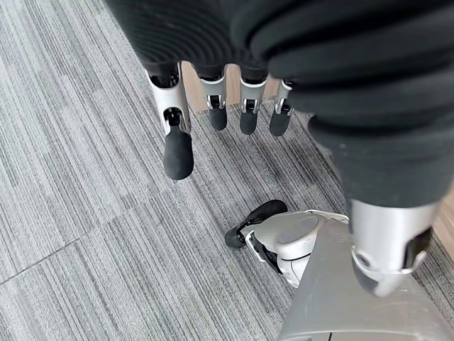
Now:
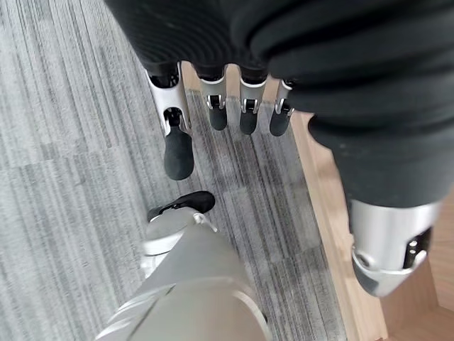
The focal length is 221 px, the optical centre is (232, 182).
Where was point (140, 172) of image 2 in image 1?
[207, 199]
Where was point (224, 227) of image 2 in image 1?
hidden
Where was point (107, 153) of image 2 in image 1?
[175, 189]
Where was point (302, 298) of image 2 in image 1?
hidden
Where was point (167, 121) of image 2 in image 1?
on the gripper
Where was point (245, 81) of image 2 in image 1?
on the gripper
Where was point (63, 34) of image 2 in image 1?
[114, 97]
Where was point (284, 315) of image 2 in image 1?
hidden
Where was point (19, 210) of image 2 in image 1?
[116, 260]
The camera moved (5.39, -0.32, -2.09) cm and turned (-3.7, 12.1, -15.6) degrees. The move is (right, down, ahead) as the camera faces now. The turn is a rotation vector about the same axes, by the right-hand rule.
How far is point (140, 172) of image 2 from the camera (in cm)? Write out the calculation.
In image 1: (207, 199)
Lens distortion: small
Without the rotation = (207, 199) rotated by (3.7, -12.1, 15.6) degrees = (157, 171)
Parallax in x = 157 - 140 = 17 px
Pixels from centre = 157 - 232 = -75 px
Depth = (focal length * move right - pixels from centre * move ahead) / parallax = (221 * 5.39 - (-75) * (-2.09)) / 17 = (1191.19 - 156.75) / 17 = 1034.44 / 17 = 60.8 cm
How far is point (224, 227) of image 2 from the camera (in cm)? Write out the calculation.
In image 1: hidden, so can't triangulate
Estimated depth ≈ 64.1 cm
